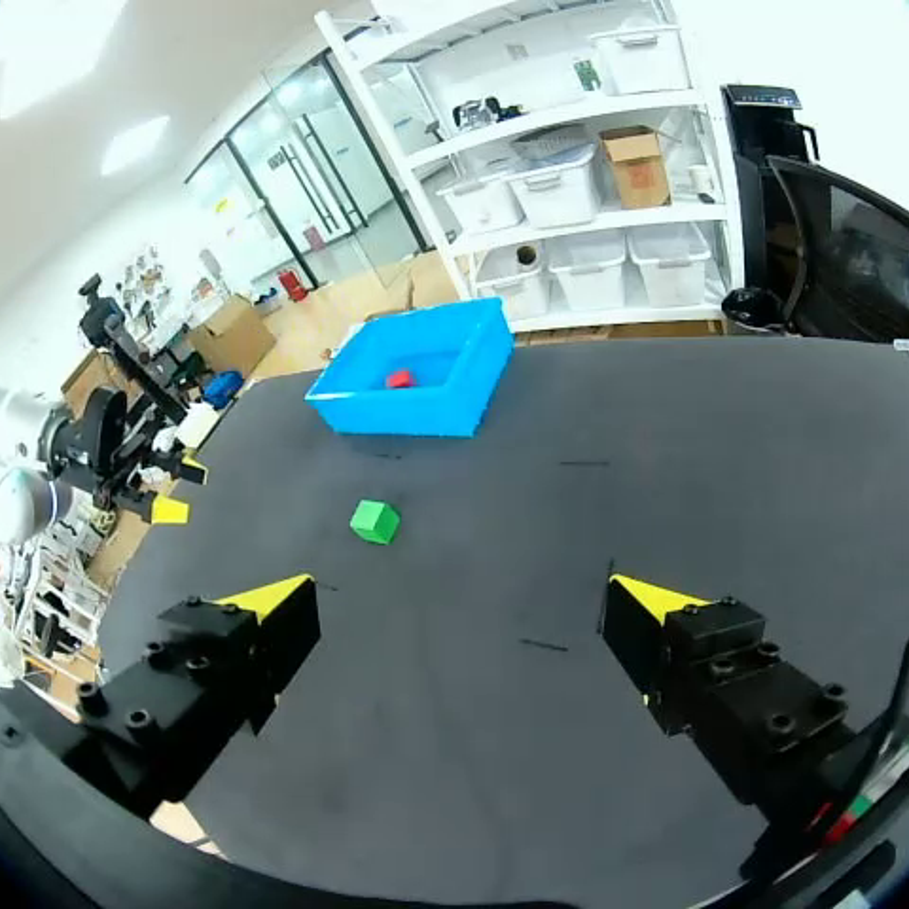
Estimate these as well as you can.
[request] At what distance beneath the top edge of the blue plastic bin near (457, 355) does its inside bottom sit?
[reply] approximately 6.9 cm
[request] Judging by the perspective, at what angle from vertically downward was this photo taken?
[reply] approximately 48 degrees
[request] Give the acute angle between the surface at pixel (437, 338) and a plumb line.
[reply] approximately 6 degrees
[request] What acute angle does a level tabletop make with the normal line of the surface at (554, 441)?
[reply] approximately 90 degrees
